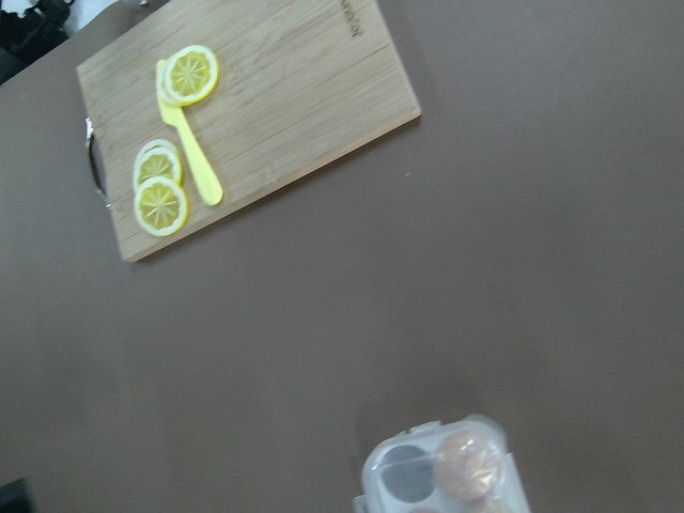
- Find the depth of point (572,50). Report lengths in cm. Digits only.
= 38.0
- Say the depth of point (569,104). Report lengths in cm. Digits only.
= 37.7
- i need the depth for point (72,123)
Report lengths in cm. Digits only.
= 58.1
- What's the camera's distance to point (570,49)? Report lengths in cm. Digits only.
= 38.1
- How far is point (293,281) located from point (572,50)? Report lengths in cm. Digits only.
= 29.6
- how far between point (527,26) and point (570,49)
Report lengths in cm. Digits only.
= 4.0
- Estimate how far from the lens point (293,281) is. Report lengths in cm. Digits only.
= 45.1
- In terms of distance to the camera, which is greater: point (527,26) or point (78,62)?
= point (78,62)
